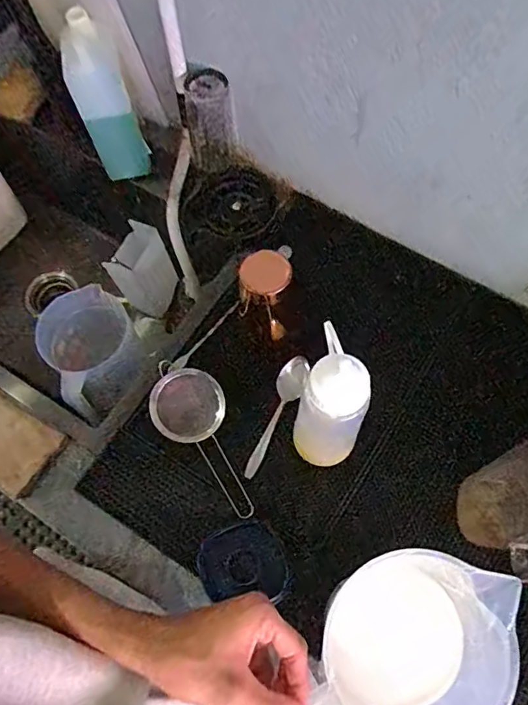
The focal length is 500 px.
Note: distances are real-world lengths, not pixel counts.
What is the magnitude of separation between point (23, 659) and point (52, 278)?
84.5 centimetres

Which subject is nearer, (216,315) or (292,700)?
(292,700)

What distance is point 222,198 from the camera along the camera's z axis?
79.9 centimetres

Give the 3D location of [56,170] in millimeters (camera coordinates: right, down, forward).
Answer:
(-395, -339, 1020)

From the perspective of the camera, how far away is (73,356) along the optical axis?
2.649ft

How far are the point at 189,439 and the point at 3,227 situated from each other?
26.24 inches

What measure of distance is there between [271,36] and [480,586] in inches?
26.16

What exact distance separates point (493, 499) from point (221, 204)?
56.4cm

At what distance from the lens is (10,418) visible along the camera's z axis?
2.225 feet

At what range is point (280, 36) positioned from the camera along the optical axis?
0.669 meters

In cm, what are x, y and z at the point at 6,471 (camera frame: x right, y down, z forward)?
(-33.0, 15.5, 64.1)

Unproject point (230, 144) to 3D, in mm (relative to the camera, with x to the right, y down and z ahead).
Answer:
(-49, -311, 813)

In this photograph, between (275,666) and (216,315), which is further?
(216,315)

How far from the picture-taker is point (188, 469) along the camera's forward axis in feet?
2.147

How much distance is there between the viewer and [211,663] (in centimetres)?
32.4

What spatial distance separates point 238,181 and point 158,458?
44.6 cm

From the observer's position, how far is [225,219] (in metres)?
0.799

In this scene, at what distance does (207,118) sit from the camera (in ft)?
2.565

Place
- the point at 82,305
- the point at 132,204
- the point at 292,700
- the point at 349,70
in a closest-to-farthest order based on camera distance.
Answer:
1. the point at 292,700
2. the point at 349,70
3. the point at 82,305
4. the point at 132,204

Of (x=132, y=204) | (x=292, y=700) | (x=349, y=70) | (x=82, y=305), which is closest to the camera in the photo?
(x=292, y=700)

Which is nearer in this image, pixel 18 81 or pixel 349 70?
pixel 349 70

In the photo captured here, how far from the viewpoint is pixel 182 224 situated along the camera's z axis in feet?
2.727

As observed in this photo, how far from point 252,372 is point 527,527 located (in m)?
0.400
